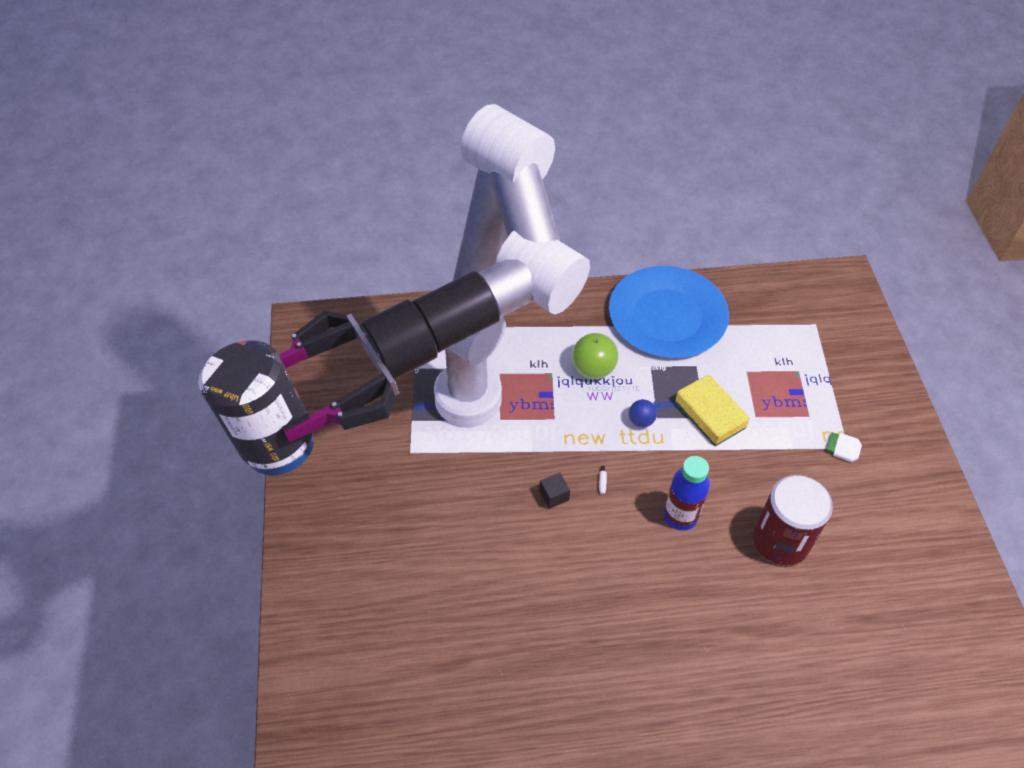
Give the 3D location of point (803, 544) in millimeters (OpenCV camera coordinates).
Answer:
(356, 196, 1176)

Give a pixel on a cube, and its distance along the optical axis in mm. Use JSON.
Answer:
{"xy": [554, 490], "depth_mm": 1257}

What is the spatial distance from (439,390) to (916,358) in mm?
1335

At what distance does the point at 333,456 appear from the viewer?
1319 millimetres

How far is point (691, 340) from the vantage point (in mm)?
1430

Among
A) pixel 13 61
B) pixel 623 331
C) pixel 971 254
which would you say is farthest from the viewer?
pixel 13 61

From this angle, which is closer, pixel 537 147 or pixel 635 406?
pixel 537 147

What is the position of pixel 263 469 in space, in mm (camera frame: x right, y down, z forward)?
(-261, 90, 1014)

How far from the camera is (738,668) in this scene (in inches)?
45.35

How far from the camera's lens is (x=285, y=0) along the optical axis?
2.987m

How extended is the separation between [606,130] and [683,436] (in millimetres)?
1514

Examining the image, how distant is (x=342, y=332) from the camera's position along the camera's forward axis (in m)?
1.036

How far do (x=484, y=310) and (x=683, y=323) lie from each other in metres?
0.519

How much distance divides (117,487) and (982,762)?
5.341ft

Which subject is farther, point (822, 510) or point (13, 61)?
point (13, 61)

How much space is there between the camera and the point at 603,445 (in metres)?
1.331

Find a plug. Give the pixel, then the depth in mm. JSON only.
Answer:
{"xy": [843, 447], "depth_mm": 1320}

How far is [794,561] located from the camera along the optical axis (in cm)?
121.6

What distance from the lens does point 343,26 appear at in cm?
291.1
